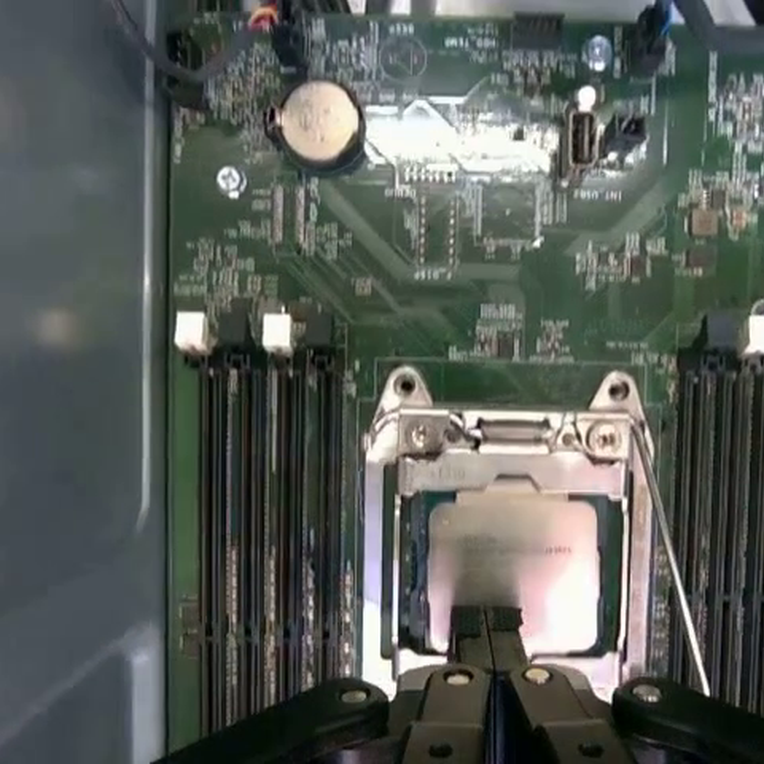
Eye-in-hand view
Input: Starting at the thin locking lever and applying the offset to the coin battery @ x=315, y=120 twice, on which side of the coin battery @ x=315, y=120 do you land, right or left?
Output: Left.
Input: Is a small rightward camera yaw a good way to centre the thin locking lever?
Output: Yes.
